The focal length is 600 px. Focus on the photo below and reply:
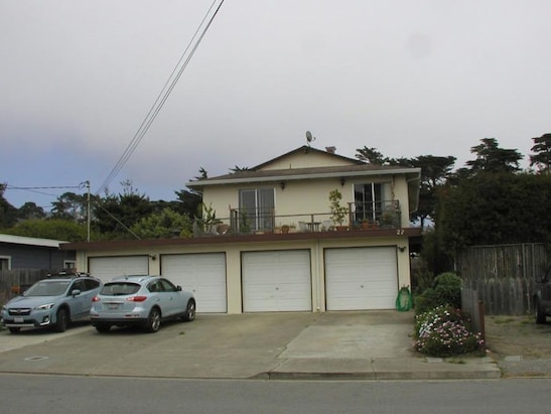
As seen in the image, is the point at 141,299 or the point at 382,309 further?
the point at 382,309

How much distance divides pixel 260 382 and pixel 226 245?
40.2 feet

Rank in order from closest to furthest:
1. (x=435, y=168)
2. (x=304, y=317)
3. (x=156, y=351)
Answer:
1. (x=156, y=351)
2. (x=304, y=317)
3. (x=435, y=168)

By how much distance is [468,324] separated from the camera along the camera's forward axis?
1316 centimetres

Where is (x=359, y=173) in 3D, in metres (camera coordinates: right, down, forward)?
(3.55, -1.41, 25.64)

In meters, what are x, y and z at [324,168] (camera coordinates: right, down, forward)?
(2.32, -1.80, 28.32)

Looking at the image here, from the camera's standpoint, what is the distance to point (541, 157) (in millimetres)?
50377

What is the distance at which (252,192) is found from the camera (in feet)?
88.3

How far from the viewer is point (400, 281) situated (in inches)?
845

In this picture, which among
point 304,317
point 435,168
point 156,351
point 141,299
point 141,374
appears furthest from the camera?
point 435,168

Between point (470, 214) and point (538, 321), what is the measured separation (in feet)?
13.7

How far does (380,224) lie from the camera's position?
23348mm

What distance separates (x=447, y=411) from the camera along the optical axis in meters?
7.42

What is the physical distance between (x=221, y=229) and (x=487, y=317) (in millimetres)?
10999

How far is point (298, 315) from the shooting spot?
2052cm

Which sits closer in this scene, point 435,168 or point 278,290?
point 278,290

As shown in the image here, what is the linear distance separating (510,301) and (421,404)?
11.4 metres

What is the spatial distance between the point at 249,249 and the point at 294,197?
16.4 ft

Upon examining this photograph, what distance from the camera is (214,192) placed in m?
27.0

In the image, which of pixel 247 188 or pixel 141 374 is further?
pixel 247 188

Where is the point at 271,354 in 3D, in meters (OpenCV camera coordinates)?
(-0.09, 3.20, 12.97)

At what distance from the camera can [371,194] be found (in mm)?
26172

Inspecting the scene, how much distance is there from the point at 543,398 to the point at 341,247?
45.6ft
